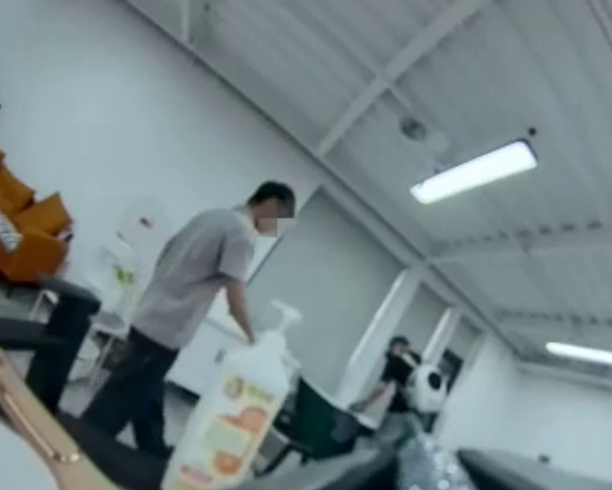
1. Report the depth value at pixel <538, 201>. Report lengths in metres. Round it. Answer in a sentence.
Pixel <538, 201> sits about 1.8 m away.
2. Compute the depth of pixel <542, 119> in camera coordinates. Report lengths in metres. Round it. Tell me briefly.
1.3 m.
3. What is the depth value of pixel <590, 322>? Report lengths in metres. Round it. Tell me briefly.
Roughly 2.2 m from the viewpoint.
